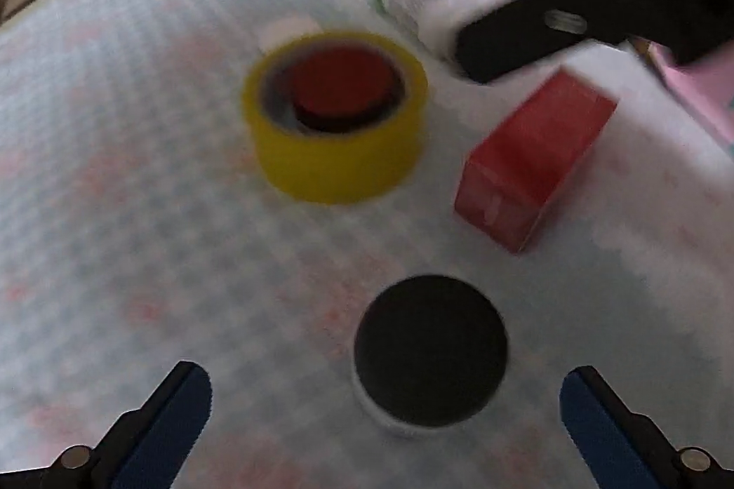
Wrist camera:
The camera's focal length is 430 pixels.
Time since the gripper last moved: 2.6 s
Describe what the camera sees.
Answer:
Several small objects sit on a pale checked cloth with faded pink patches, including a yellow ring, a red block-shaped item and a round item with a dark top. Dark gripper fingers show at the lower corners, and another dark, blurry part reaches in from the upper right. The picture is somewhat blurry.
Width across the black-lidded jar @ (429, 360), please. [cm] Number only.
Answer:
5.3
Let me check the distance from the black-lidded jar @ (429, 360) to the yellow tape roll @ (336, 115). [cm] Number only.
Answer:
12.3
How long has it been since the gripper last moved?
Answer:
It has been 2.6 seconds since the gripper last moved.
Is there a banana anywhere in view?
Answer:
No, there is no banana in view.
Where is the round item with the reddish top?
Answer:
Inside the yellow ring.
